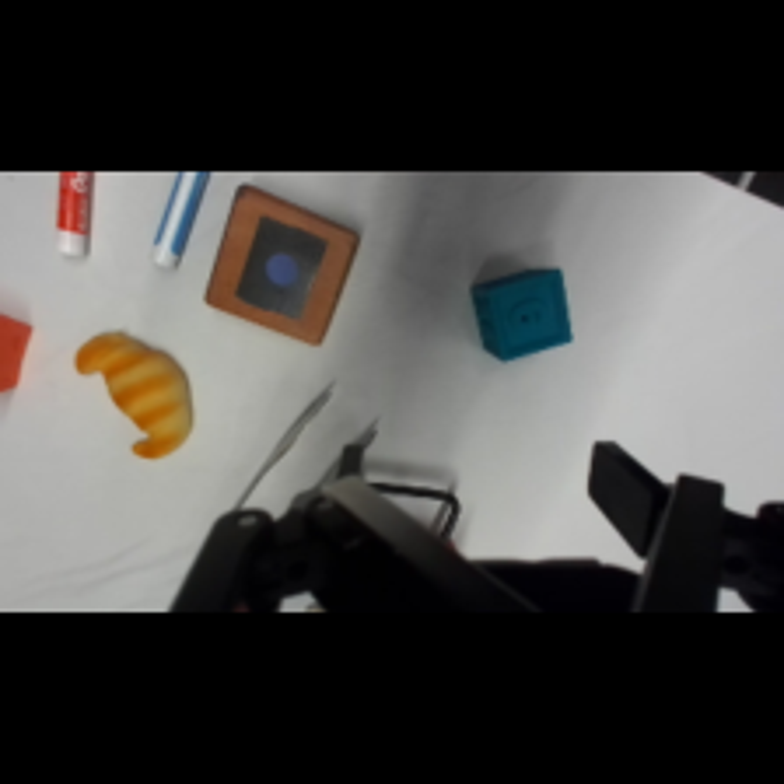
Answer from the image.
> Edge to edge, how wide is the wooden block seen at (x=285, y=267)?
88 mm
> What depth does the camera see the blue cube seen at (x=523, y=313) at?
316 mm
> Roughly how far is the wooden block seen at (x=285, y=267) from the blue cube seen at (x=523, y=313) in the actual scene?
178 mm
> Estimate the camera's range to the wooden block seen at (x=285, y=267).
307 mm
